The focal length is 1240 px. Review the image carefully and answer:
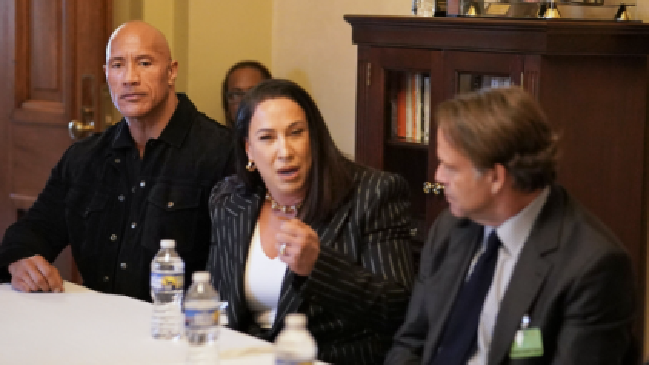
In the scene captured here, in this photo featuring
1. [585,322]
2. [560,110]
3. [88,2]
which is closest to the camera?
[585,322]

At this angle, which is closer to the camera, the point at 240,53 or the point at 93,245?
the point at 93,245

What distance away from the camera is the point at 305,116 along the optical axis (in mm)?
3335

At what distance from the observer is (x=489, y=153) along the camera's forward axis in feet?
8.62

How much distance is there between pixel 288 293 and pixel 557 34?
1.23m

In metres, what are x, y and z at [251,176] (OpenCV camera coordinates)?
(-0.20, -0.02, 3.47)

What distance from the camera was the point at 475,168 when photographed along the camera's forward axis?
264 centimetres

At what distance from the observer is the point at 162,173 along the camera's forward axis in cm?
400

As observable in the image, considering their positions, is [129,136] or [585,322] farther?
[129,136]

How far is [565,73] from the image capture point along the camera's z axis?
383cm

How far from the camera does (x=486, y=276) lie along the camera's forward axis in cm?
268

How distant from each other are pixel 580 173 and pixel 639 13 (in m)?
0.62

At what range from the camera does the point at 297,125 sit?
3.31 m

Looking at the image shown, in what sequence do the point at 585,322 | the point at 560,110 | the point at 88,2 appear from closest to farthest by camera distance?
the point at 585,322
the point at 560,110
the point at 88,2

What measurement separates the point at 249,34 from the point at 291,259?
3032 mm

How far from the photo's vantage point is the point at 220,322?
2884 mm

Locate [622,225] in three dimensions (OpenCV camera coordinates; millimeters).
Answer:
(956, 138, 3962)

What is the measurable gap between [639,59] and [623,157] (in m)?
0.32

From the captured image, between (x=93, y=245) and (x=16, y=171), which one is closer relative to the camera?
(x=93, y=245)

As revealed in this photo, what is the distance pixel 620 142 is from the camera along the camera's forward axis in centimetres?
395

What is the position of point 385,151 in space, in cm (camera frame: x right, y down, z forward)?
(22, -11, 442)

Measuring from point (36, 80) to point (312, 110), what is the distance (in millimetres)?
2426

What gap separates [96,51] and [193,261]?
65.9 inches
